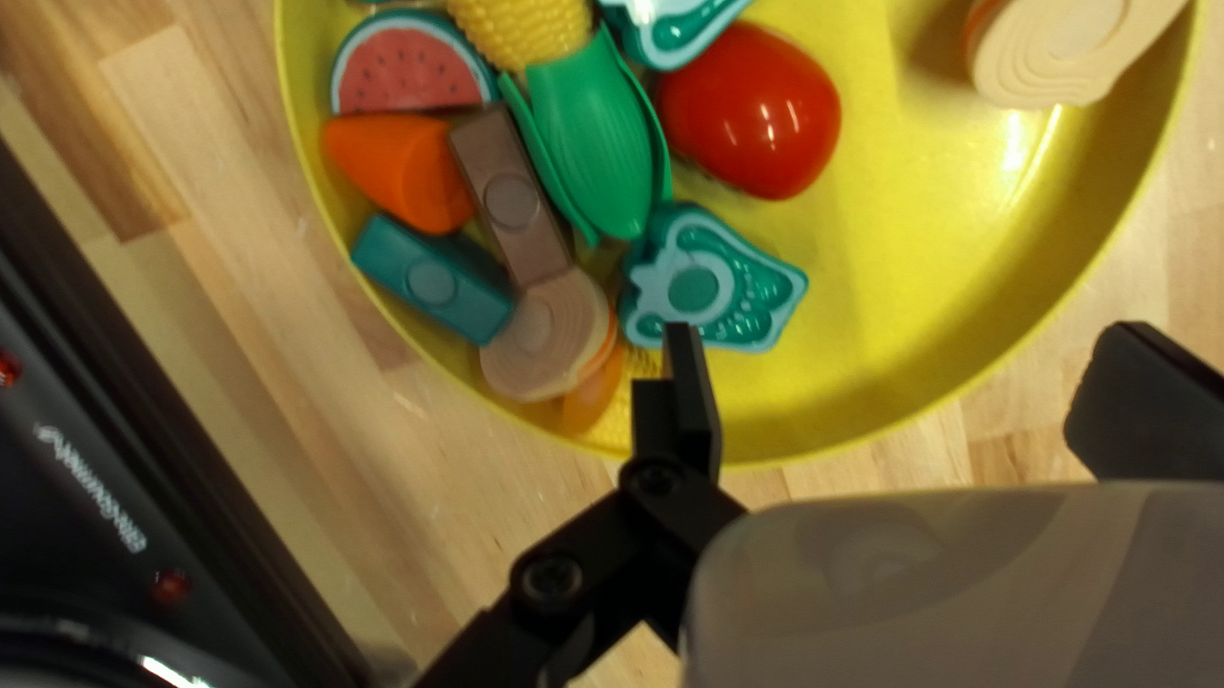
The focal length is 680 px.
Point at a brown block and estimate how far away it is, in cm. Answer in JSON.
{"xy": [512, 199], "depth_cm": 20.3}
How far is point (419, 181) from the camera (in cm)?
20.2
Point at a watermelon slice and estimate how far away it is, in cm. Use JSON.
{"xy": [410, 70], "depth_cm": 19.3}
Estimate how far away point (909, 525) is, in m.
0.075
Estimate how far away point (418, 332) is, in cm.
23.6
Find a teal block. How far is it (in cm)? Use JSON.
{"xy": [433, 276], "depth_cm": 21.7}
